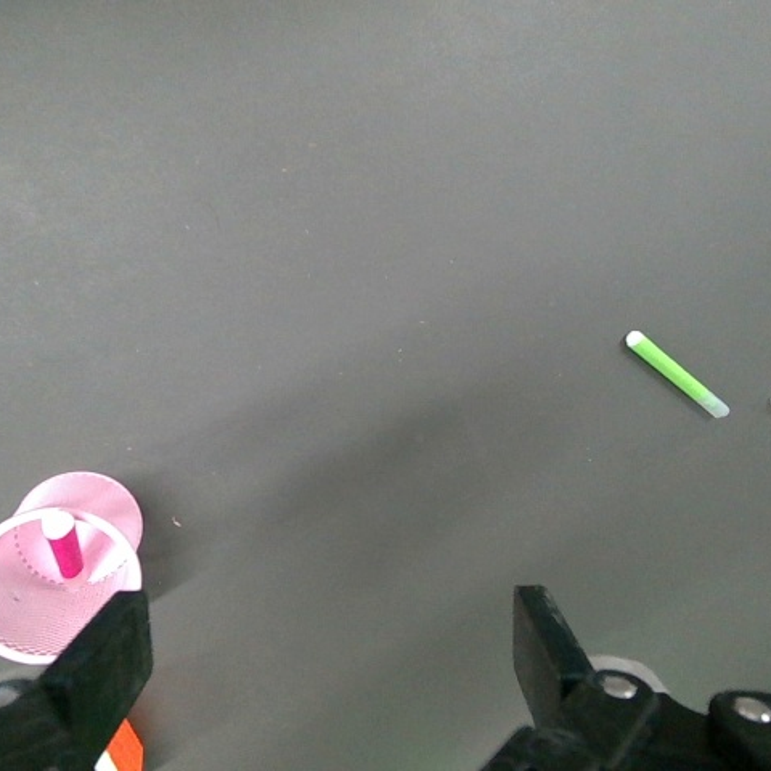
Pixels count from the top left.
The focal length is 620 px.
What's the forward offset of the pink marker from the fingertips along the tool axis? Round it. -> About 16 centimetres.
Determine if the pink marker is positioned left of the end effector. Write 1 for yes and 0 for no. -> 1
